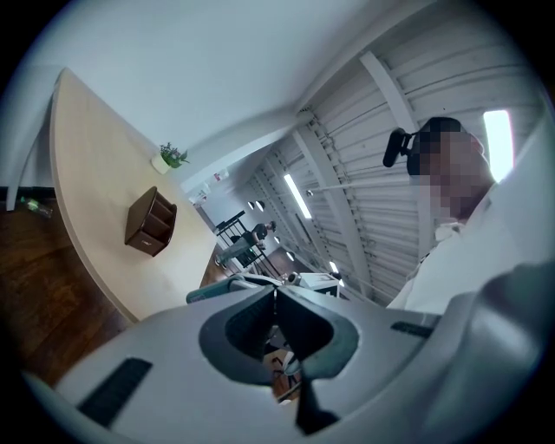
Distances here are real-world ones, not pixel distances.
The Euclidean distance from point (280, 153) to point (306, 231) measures 248 cm.
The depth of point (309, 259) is 438 cm.
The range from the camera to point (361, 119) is 126 cm.
